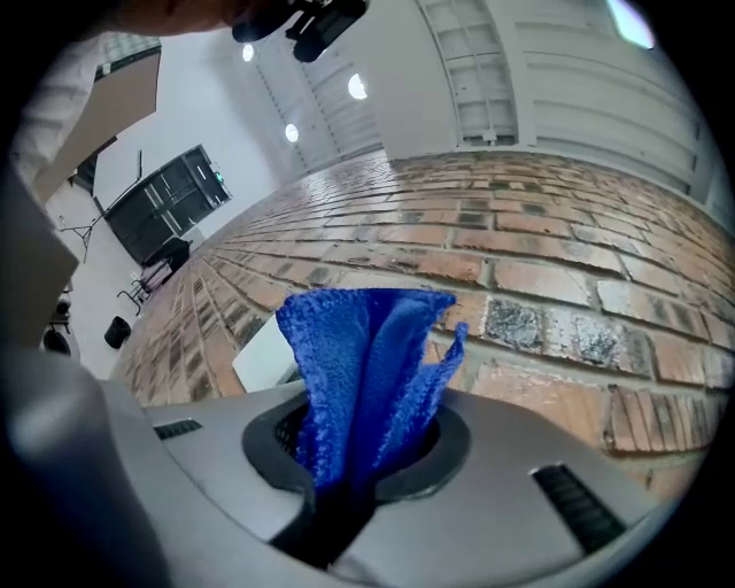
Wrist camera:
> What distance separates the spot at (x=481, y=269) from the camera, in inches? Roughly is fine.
Estimated at 7 inches.
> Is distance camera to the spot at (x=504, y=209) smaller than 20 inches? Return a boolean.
True
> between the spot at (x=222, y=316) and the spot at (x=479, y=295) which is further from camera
That would be the spot at (x=222, y=316).
